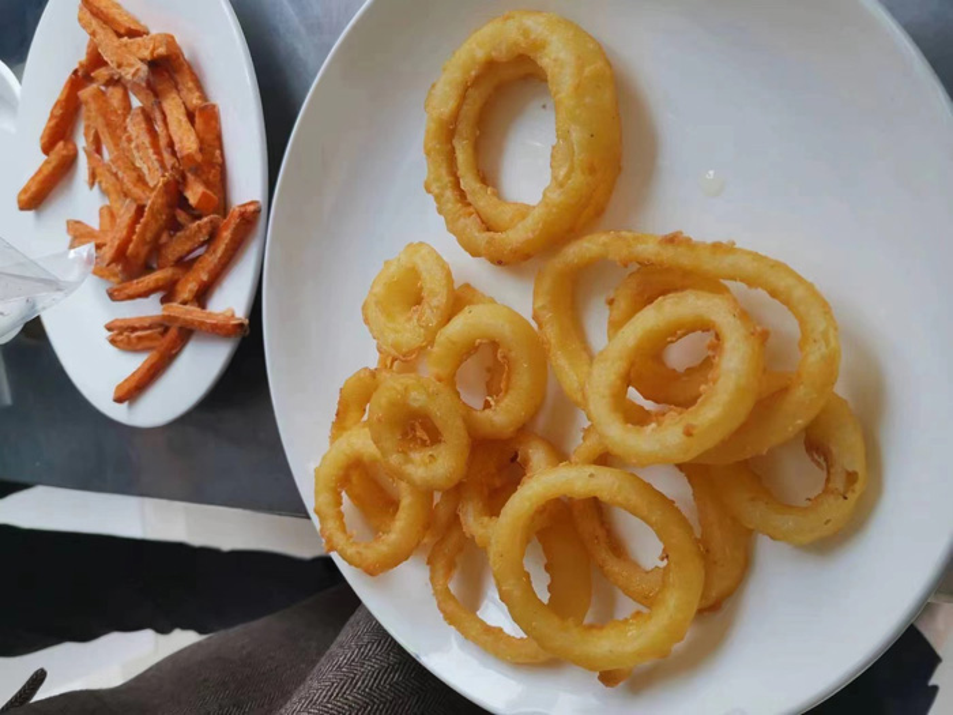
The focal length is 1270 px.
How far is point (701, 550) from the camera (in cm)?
46.6
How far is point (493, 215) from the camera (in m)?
0.502
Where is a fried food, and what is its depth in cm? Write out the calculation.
Position in the image: (709, 264)
Endpoints: (541, 270), (835, 373)
Size in pixels = √((835 - 541)² + (373 - 270)²) = 312 px
True size ≈ 11.0 cm
Distance from the camera = focal length · true size / size in pixels = 1270 · 11.0 / 312 = 44.8 cm
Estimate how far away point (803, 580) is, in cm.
45.6
